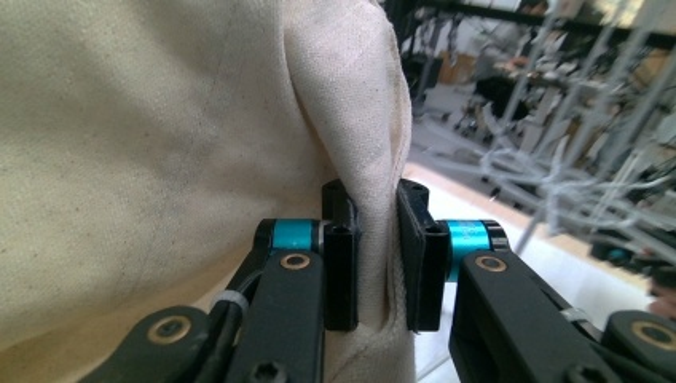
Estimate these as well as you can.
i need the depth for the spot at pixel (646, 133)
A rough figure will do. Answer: Depth: 73 in.
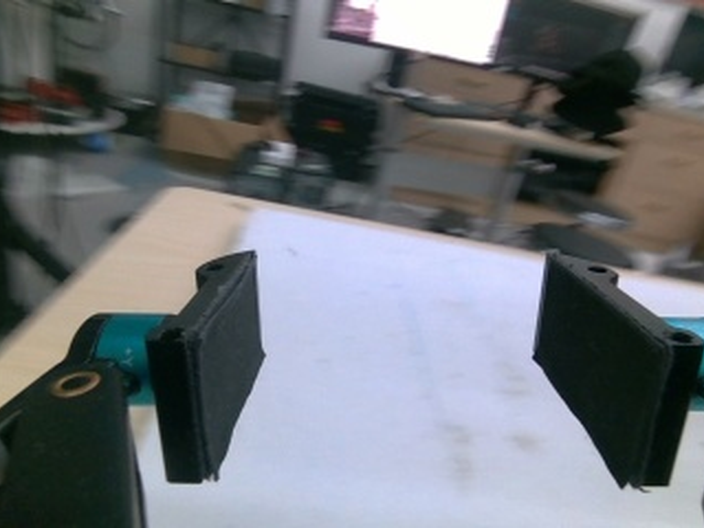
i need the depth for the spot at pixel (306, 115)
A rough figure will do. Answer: Depth: 113 in.
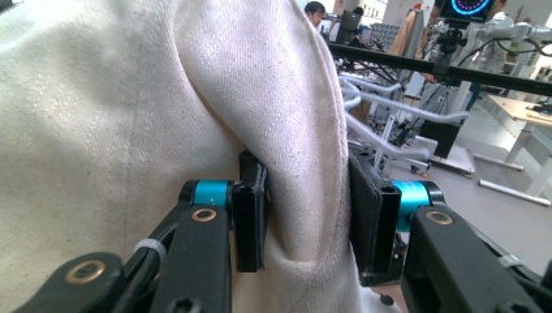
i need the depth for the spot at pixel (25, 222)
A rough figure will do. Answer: Depth: 5 in.
